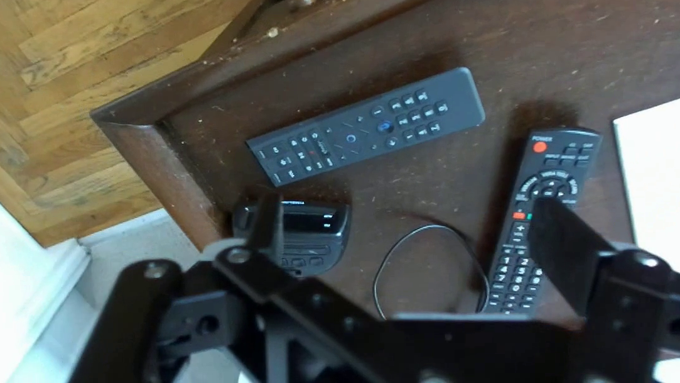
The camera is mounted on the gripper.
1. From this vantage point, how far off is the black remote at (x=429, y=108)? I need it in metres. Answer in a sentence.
The photo places the black remote at (x=429, y=108) at a depth of 0.317 m.
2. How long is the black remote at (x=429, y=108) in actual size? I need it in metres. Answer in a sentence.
Judging from the image, the black remote at (x=429, y=108) is about 0.170 m long.
